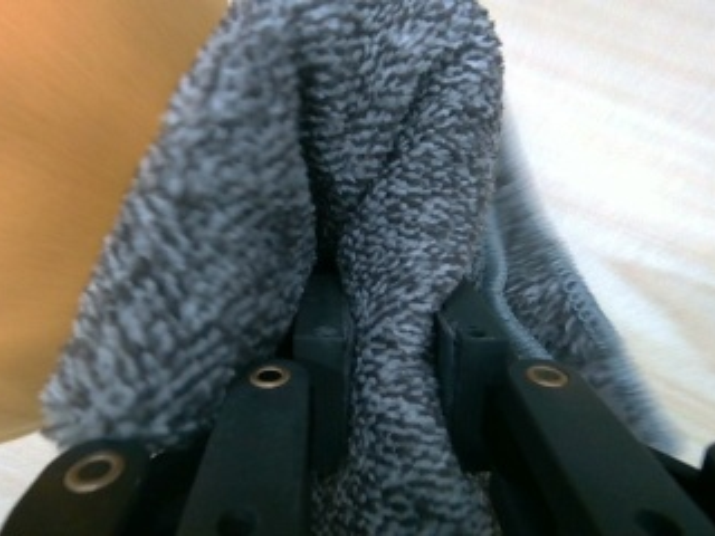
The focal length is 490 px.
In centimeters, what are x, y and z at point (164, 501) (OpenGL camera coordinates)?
(-2.5, -3.0, -6.0)

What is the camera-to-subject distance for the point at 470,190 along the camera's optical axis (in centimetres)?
8.6

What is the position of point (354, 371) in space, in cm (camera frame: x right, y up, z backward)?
(-0.1, -1.7, -8.0)

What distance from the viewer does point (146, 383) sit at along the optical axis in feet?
0.219

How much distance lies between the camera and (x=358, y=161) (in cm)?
8.6

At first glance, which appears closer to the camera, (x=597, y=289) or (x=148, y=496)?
(x=148, y=496)

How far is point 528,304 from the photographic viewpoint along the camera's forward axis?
0.388ft

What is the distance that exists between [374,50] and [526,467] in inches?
2.59

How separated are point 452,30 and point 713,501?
75 mm

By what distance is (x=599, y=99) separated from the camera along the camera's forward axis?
142 millimetres

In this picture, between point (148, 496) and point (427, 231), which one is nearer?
point (148, 496)

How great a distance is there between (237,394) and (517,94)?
118mm

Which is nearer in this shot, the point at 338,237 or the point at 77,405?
the point at 77,405

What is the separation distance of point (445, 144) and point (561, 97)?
0.253 feet

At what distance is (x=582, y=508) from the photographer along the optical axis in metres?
0.049

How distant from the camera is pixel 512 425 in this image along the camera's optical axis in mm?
67

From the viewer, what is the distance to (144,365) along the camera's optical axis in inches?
2.62
